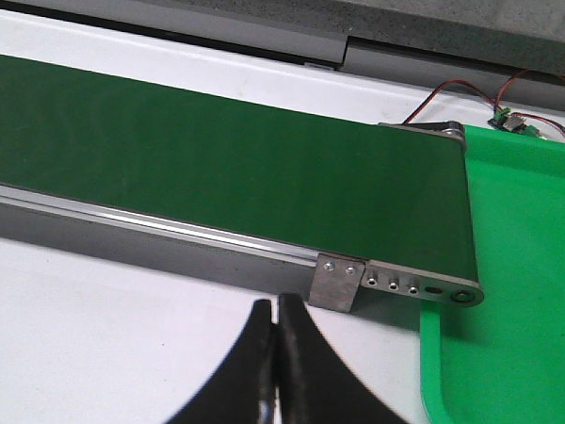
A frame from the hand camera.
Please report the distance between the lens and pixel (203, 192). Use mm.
346
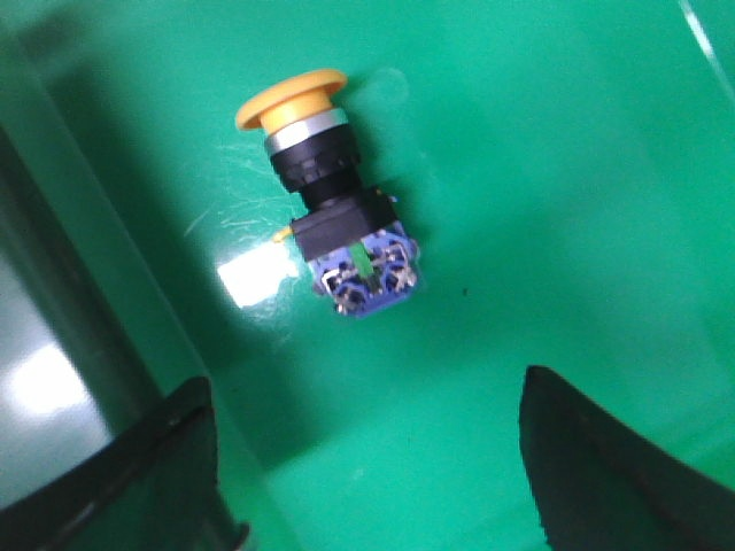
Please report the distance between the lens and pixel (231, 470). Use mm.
198
